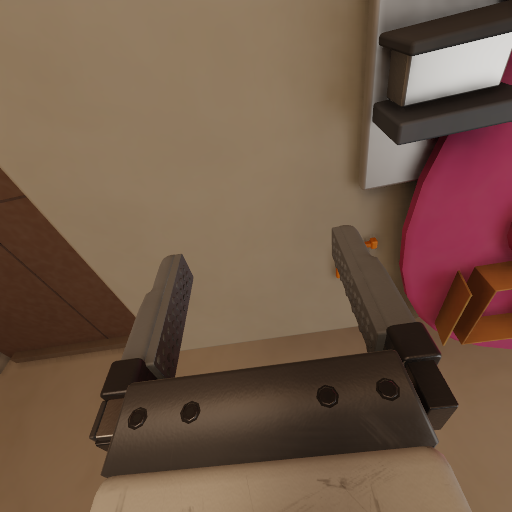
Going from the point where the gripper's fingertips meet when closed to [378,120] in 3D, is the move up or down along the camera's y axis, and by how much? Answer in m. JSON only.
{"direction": "up", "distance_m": 0.135}

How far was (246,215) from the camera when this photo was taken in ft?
1.293

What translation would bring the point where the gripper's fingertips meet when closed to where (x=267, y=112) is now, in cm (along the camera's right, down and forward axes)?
(1.2, -15.7, 17.1)

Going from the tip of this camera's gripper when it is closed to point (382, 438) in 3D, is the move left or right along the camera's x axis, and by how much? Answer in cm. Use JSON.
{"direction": "right", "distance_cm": 2.3}

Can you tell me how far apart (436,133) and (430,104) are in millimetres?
32

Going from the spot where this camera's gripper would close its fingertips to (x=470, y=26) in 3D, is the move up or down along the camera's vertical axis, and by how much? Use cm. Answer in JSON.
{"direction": "up", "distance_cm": 16.0}

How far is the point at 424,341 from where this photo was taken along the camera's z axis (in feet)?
0.243

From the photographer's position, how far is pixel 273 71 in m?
0.275

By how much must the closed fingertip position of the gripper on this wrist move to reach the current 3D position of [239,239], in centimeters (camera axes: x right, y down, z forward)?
(-2.7, -2.5, 29.4)

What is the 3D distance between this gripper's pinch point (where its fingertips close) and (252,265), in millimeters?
335

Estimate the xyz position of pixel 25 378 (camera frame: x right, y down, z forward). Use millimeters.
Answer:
(-1720, 914, 2038)

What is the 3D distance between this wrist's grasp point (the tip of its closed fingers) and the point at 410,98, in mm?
228

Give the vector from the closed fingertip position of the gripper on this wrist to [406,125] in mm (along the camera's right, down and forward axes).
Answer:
(128, -111, 103)

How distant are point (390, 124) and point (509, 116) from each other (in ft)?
0.307

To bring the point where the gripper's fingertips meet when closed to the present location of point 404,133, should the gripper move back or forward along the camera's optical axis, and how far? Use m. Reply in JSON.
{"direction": "forward", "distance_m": 0.108}

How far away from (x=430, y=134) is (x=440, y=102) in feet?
0.118

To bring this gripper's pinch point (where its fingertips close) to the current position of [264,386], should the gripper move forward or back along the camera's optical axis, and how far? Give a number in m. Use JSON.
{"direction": "back", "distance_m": 0.066}

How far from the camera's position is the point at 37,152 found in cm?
32.2

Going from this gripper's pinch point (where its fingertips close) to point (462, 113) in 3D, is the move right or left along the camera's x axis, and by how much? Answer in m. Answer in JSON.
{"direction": "right", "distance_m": 0.172}

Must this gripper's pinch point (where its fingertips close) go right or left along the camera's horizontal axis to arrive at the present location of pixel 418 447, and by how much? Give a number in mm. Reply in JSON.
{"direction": "right", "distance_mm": 29}
